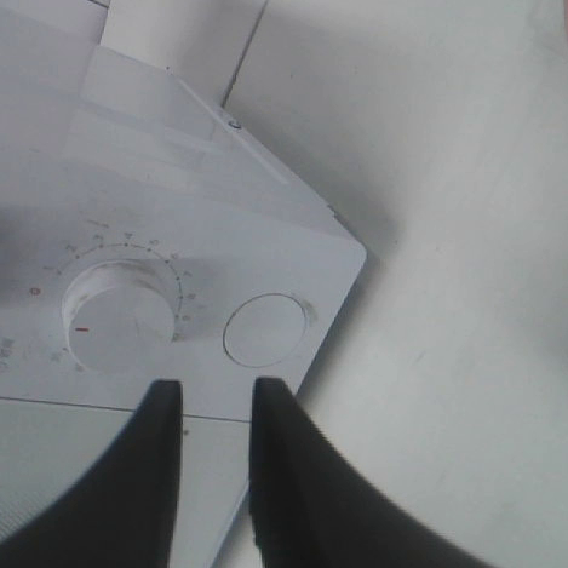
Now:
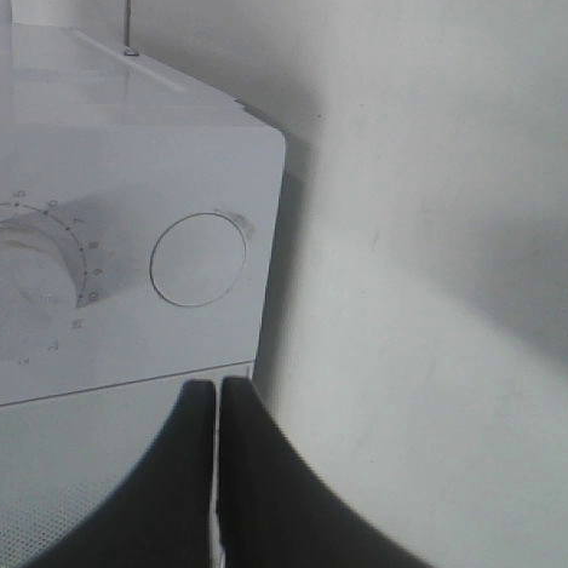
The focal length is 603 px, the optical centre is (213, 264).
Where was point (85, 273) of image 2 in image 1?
[177, 316]
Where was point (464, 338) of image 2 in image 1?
[477, 464]
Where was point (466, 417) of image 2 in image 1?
[462, 527]
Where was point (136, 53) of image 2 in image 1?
[239, 126]
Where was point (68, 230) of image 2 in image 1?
[178, 280]
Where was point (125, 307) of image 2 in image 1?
[196, 351]
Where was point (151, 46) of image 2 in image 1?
[246, 120]
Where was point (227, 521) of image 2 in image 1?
on the gripper
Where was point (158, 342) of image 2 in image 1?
[210, 387]
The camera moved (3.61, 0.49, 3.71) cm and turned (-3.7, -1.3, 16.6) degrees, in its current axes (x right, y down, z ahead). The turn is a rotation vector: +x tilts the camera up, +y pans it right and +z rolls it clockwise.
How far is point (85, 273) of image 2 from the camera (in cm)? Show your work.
In image 1: (177, 316)
Lens distortion: small
Corrected for the turn = (177, 316) rotated by (3.7, 1.3, -16.6) degrees = (201, 284)
Parallax in x = 201 - 85 = 116 px
Pixels from centre = 201 - 213 = -12 px
Depth = (focal length · move right - pixels from centre · move ahead) / parallax = (603 · 3.61 - (-12) · 3.71) / 116 = (2176.83 - (-44.52)) / 116 = 2221.35 / 116 = 19.1 cm
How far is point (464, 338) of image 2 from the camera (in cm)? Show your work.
In image 1: (477, 464)
Lens distortion: small
Corrected for the turn = (477, 464) rotated by (3.7, 1.3, -16.6) degrees = (530, 339)
Parallax in x = 530 - 464 = 66 px
Pixels from centre = 530 - 213 = 317 px
Depth = (focal length · move right - pixels from centre · move ahead) / parallax = (603 · 3.61 - 317 · 3.71) / 66 = (2176.83 - 1176.07) / 66 = 1000.76 / 66 = 15.2 cm
